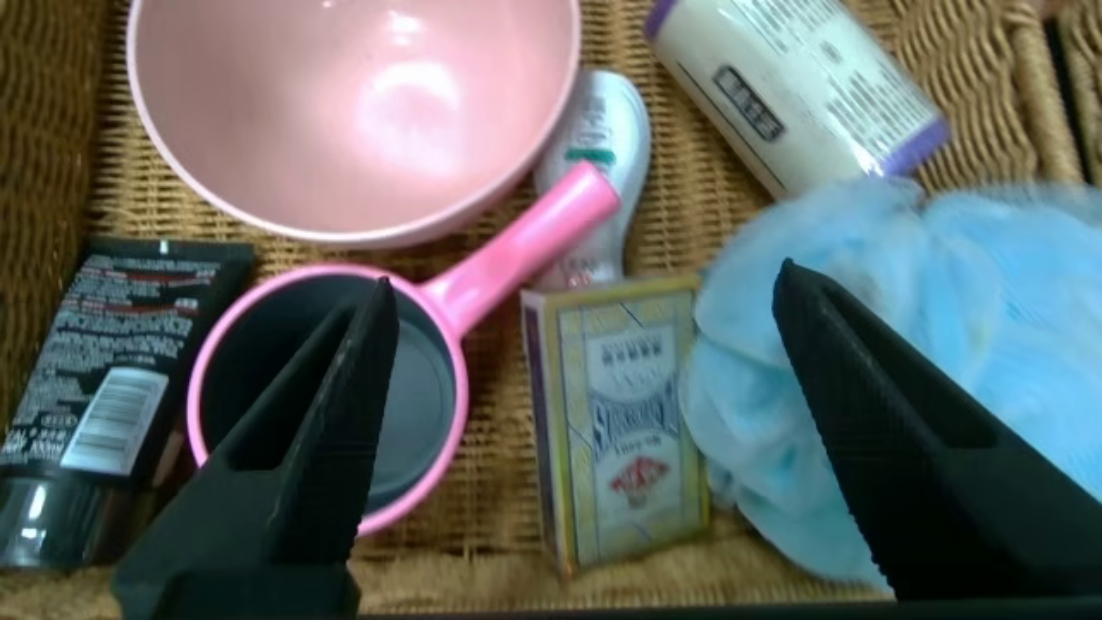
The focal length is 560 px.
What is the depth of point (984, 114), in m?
0.220
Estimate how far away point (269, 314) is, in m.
0.189
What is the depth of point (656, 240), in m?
0.249
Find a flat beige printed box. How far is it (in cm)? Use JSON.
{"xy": [629, 422], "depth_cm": 18.4}
